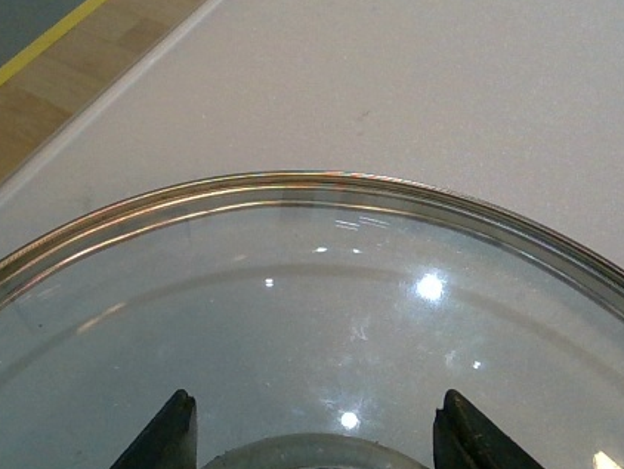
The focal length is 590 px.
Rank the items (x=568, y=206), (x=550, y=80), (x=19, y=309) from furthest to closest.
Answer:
(x=550, y=80), (x=568, y=206), (x=19, y=309)

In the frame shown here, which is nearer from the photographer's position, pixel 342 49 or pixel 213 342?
pixel 213 342

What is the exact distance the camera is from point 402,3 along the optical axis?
0.27 m

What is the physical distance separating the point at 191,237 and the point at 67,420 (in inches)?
2.52

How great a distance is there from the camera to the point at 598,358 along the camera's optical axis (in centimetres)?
16.9

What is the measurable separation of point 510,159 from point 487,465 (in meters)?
0.16

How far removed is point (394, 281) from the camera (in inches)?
7.07

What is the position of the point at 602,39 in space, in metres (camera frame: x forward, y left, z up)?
(0.257, -0.117, 0.079)

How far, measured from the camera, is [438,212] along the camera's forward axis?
0.18 metres

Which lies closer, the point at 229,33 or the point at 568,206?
the point at 568,206

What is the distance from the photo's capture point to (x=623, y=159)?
0.708 feet

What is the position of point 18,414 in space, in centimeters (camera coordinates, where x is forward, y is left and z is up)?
(15.5, 8.2, -5.0)

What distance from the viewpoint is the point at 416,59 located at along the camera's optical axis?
25.0 centimetres

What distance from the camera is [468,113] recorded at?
23.2 cm

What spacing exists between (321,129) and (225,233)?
0.221ft

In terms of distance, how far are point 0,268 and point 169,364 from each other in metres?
0.05

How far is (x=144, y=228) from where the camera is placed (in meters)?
0.17

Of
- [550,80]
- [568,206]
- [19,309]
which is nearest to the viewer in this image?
[19,309]

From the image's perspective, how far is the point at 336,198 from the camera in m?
0.18

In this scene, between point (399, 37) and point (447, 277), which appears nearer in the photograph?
point (447, 277)

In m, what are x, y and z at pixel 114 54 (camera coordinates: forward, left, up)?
(1.480, 0.496, 0.452)

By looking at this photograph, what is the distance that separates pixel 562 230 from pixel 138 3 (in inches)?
64.82

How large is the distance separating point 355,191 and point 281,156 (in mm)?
47
